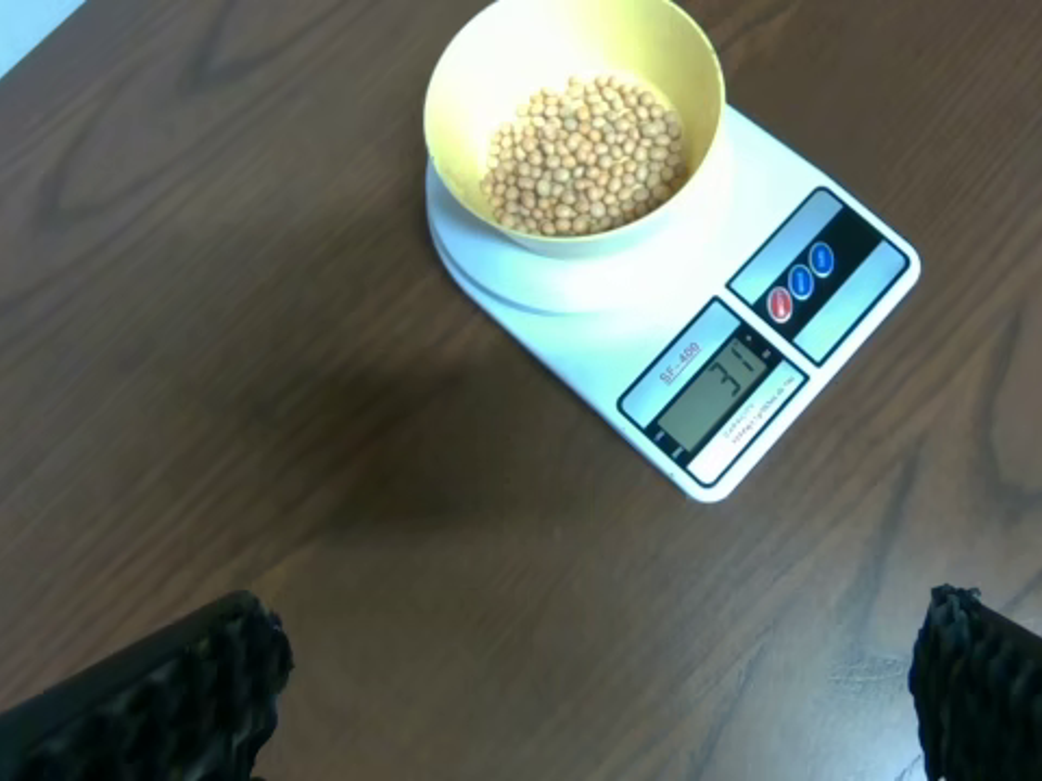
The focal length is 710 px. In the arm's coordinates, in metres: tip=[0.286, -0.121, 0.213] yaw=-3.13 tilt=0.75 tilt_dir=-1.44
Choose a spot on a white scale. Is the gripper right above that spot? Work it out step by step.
White scale: at (697, 328)
Going straight down, the gripper lands at: (656, 614)
Offset right in the image ≈ 0.021 m
Offset up in the image ≈ 0.121 m
Image right, in the arm's axes = (cos(yaw), sin(yaw)) = (cos(-3.13), sin(-3.13)) = (-1.000, -0.012)
Image up, in the arm's axes = (-sin(yaw), cos(yaw)) = (0.012, -1.000)
Move = offset right × image right + offset up × image up = 0.021 × (-1.000, -0.012) + 0.121 × (0.012, -1.000) = (-0.020, -0.121) m
Target = tip + move = (0.286, -0.121) + (-0.020, -0.121) = (0.266, -0.242) m
Length of the move = √((-0.020)² + (-0.121)²) = 0.123 m
Lined up (within 0.02 m)? 0.123 ≥ 0.02, so no
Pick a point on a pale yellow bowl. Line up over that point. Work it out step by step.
Pale yellow bowl: at (535, 42)
Going straight down, the gripper lands at: (656, 614)
Offset right in the image ≈ -0.046 m
Offset up in the image ≈ 0.240 m
Image right, in the arm's axes = (cos(yaw), sin(yaw)) = (cos(-3.13), sin(-3.13)) = (-1.000, -0.012)
Image up, in the arm's axes = (-sin(yaw), cos(yaw)) = (0.012, -1.000)
Move = offset right × image right + offset up × image up = -0.046 × (-1.000, -0.012) + 0.240 × (0.012, -1.000) = (0.049, -0.239) m
Target = tip + move = (0.286, -0.121) + (0.049, -0.239) = (0.335, -0.360) m
Length of the move = √(0.049² + (-0.239)²) = 0.244 m
Lined up before moving (within 0.02 m)? 0.244 ≥ 0.02, so no
